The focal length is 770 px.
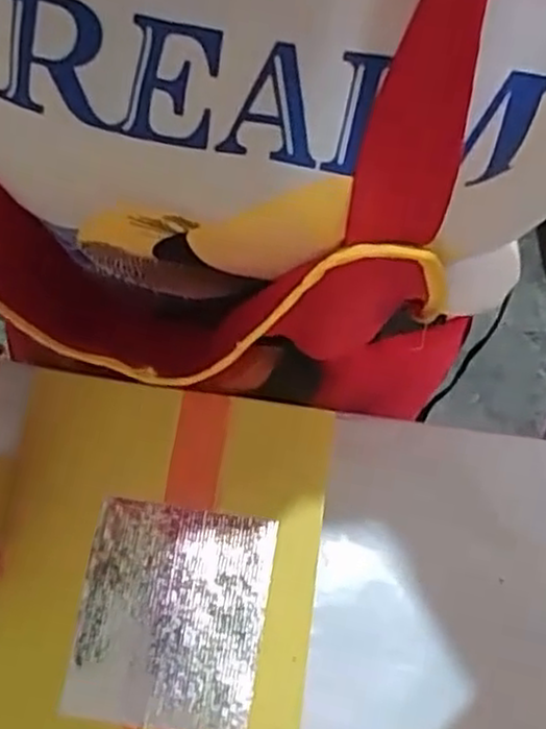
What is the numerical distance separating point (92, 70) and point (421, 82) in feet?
0.271

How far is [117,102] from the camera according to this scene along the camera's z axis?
0.203m

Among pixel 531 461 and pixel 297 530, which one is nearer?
pixel 297 530

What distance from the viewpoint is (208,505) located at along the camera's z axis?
38.1 centimetres

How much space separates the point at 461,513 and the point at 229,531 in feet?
0.485

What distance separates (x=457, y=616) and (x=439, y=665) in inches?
1.20

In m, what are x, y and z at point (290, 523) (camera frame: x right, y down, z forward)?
(0.008, 0.079, 0.378)

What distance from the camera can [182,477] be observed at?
385 mm

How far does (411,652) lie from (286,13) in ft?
1.114

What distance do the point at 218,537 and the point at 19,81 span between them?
0.786ft

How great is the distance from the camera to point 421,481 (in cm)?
45.7

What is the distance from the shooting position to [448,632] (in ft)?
1.378

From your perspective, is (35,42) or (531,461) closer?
(35,42)

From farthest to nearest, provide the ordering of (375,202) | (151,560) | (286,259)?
(151,560), (286,259), (375,202)

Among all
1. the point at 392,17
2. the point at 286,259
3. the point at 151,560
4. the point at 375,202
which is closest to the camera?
the point at 392,17

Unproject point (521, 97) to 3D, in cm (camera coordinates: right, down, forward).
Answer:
(5.8, -6.2, 19.0)

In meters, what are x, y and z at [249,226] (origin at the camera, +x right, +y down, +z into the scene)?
(-0.007, -0.039, 0.224)

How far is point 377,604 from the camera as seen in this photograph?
0.431m

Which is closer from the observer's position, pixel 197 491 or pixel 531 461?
pixel 197 491

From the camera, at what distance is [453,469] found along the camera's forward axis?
456 millimetres

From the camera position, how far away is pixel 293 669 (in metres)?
0.355

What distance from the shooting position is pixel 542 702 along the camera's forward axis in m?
0.394

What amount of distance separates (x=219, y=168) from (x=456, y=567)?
0.307 meters
